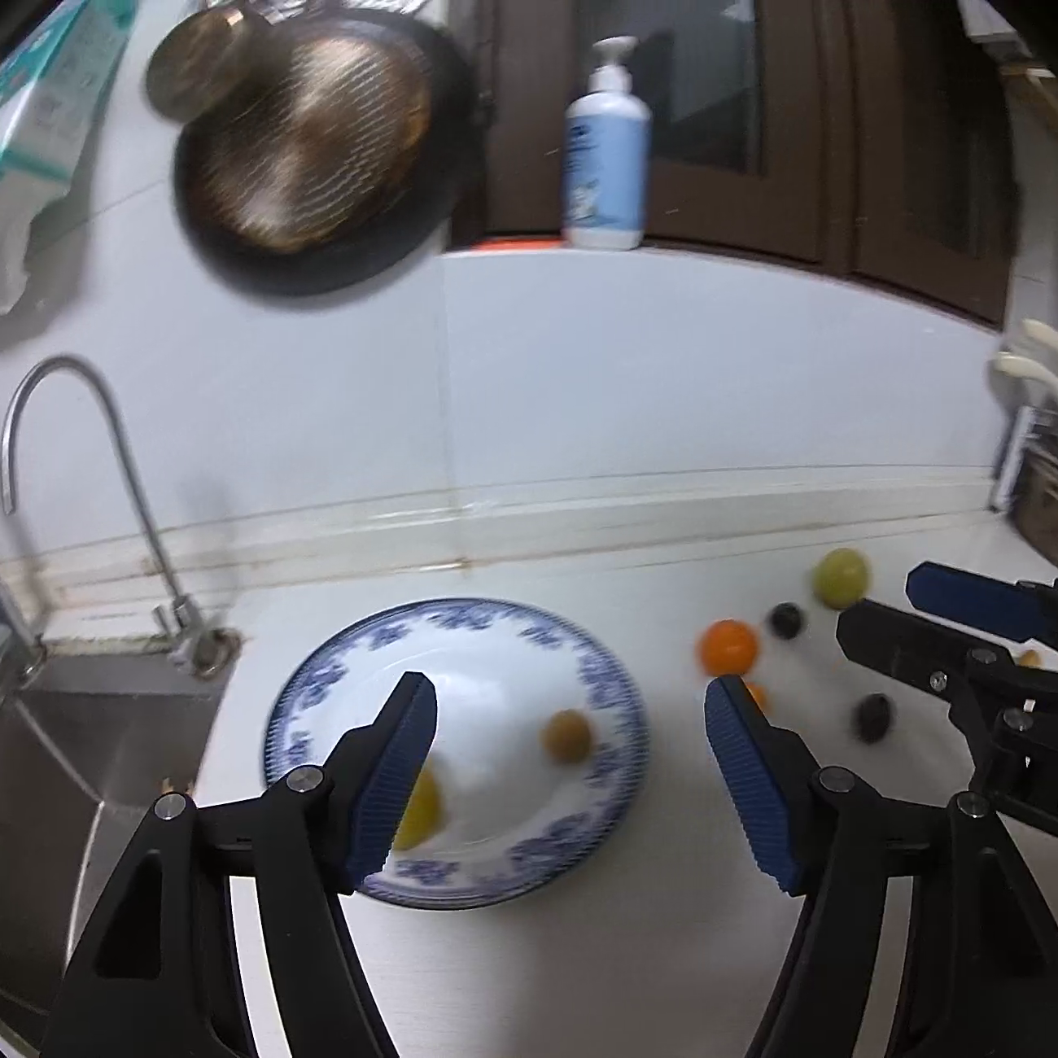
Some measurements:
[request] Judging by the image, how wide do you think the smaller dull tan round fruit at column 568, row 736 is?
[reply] 3.1 centimetres
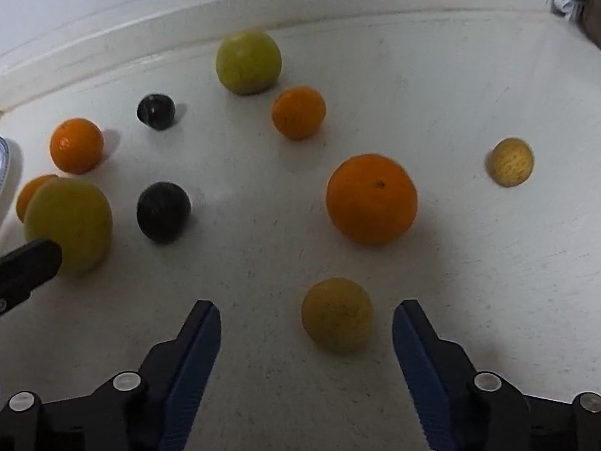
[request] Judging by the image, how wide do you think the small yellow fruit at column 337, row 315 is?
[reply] 2.7 centimetres
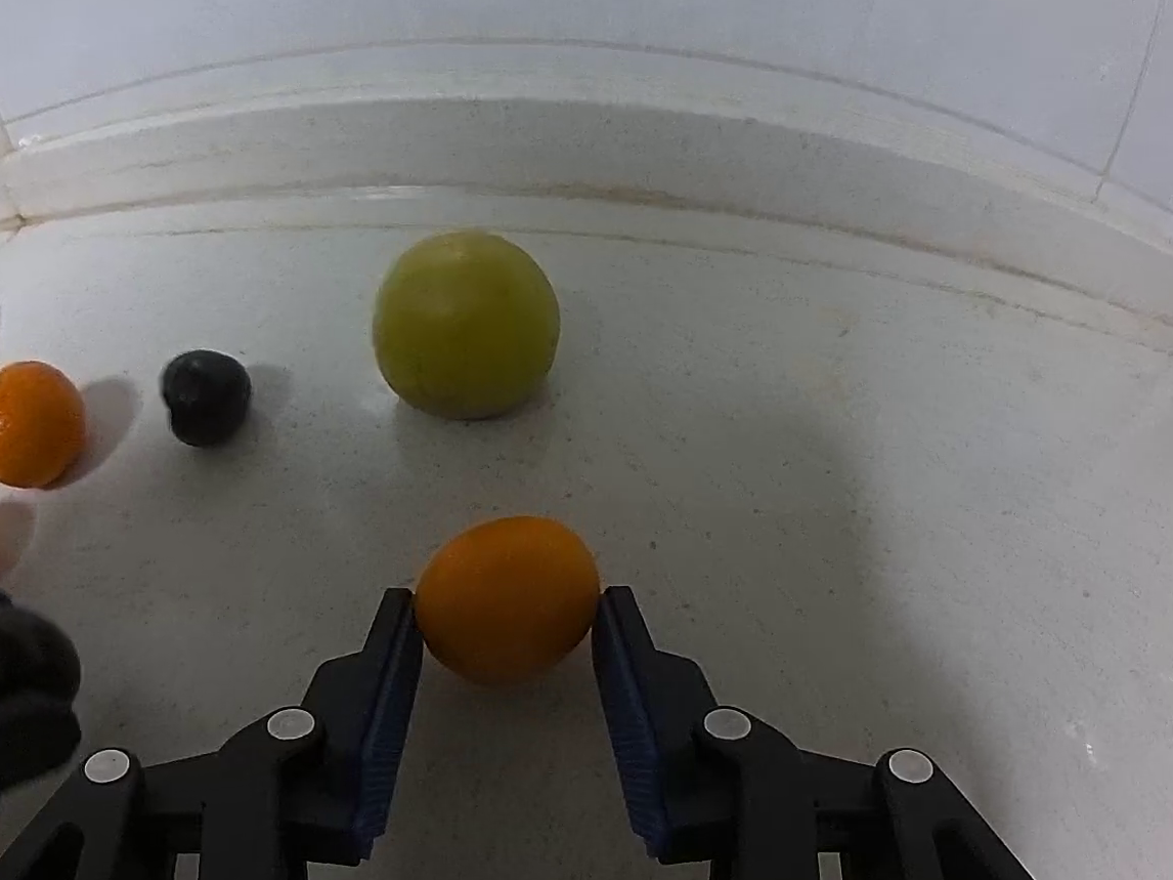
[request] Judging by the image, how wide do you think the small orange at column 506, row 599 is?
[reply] 3.4 centimetres
